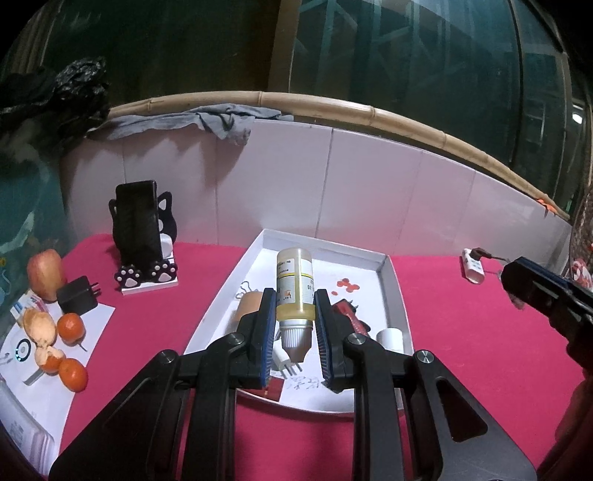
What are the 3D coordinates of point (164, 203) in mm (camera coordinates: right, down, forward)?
(-215, -65, 335)

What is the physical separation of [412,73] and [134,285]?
84.6 cm

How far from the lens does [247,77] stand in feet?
1.300

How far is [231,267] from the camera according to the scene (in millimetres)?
388

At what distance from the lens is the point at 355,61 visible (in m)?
0.448

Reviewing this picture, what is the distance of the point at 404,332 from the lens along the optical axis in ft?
0.861

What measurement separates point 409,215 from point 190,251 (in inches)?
18.08

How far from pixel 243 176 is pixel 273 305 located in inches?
12.56

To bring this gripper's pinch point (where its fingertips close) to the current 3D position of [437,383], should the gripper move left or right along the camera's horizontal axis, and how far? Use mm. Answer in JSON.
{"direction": "right", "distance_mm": 47}

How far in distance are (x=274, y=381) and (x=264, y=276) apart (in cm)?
20.0

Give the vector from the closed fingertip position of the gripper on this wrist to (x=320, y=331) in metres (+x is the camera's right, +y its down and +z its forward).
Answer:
(0.011, 0.003, -0.040)

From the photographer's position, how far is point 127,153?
0.321 metres

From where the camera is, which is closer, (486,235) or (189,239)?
(189,239)

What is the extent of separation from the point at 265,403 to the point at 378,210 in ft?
1.293

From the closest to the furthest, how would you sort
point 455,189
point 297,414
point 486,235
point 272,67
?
point 297,414
point 272,67
point 455,189
point 486,235

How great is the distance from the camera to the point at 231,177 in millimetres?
378

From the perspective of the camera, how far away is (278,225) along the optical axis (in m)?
0.435

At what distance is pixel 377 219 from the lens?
0.450 metres

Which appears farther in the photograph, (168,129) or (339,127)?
(339,127)

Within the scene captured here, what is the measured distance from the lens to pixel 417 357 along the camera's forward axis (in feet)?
0.210

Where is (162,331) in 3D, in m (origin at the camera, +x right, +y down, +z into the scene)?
(-0.171, 0.117, 0.248)

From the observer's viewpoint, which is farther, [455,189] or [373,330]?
[455,189]

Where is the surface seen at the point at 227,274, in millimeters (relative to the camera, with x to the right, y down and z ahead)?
(-111, 54, 369)

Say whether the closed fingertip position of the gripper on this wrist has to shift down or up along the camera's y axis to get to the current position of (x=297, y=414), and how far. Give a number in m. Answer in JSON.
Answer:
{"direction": "down", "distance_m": 0.144}

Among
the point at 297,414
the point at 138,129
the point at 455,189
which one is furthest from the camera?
the point at 455,189

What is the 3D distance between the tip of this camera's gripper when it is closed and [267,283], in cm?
24.0

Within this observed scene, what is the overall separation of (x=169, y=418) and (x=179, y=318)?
264 mm
